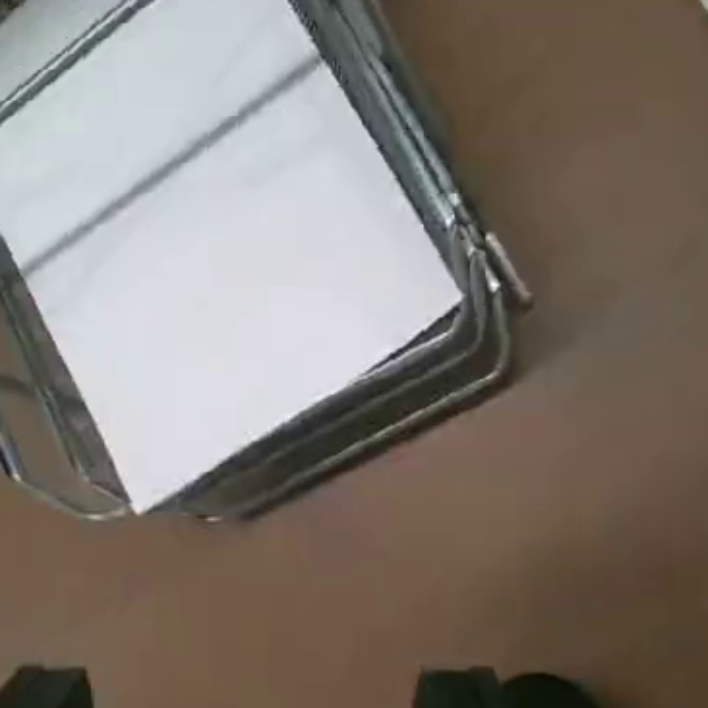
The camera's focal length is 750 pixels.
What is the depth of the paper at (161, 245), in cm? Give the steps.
Actual size ≈ 20.9 cm
Edges: (44, 318), (360, 124)
Apparent size = √((360 - 44)² + (318 - 124)²) = 371 px
Distance from the camera = focal length · actual size / apparent size = 750 · 20.9 / 371 = 42.3 cm
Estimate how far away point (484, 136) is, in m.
0.50
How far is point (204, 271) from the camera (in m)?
0.40
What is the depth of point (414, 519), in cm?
52.8
